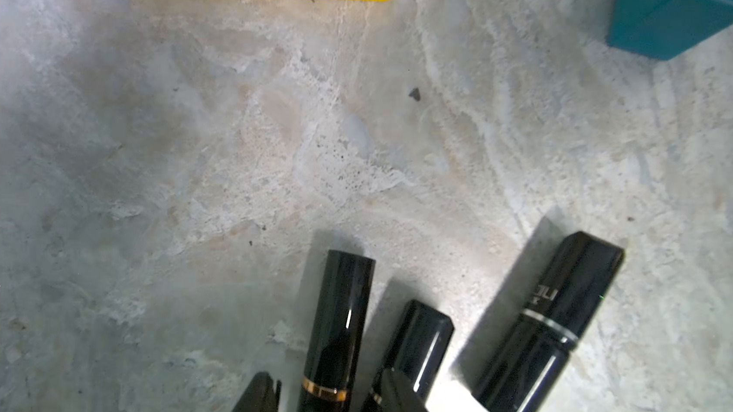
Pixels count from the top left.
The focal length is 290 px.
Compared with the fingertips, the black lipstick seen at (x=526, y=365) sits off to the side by 74mm right.
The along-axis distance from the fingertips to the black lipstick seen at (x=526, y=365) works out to 13mm.
